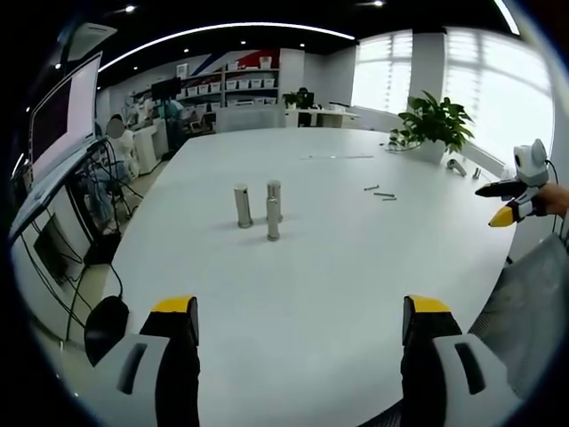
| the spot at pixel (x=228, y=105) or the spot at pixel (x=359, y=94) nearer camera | spot at pixel (x=359, y=94) |
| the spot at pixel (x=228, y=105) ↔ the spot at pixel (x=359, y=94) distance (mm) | 3220 |
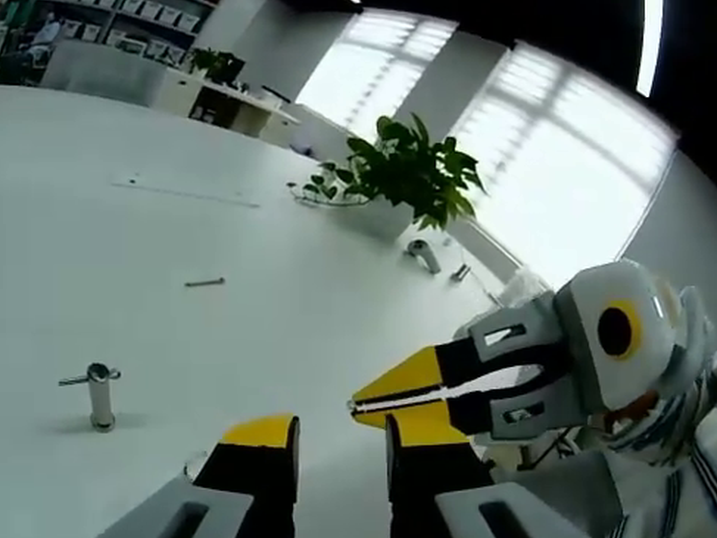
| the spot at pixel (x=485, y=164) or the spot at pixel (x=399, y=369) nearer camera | spot at pixel (x=399, y=369) |
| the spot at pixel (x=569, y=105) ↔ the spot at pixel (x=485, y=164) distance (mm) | 977 |
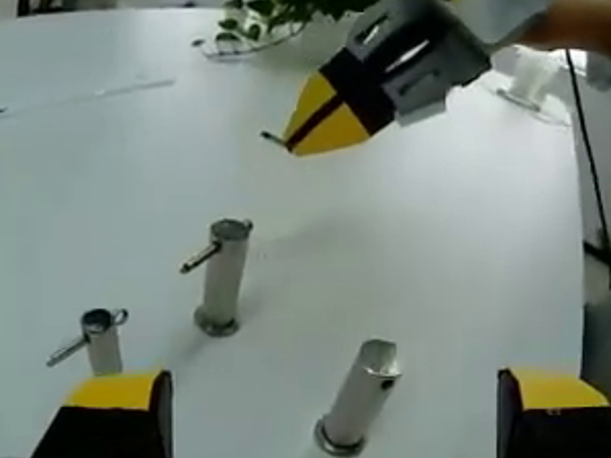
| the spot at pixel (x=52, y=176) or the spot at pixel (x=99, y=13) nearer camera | spot at pixel (x=52, y=176) |
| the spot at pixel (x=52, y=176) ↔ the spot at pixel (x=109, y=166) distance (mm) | 54 |
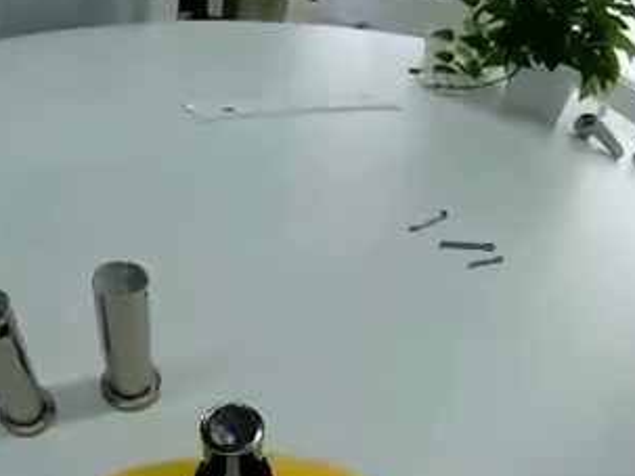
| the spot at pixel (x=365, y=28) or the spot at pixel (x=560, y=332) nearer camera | spot at pixel (x=560, y=332) |
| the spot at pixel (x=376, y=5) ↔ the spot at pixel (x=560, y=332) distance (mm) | 3490 |
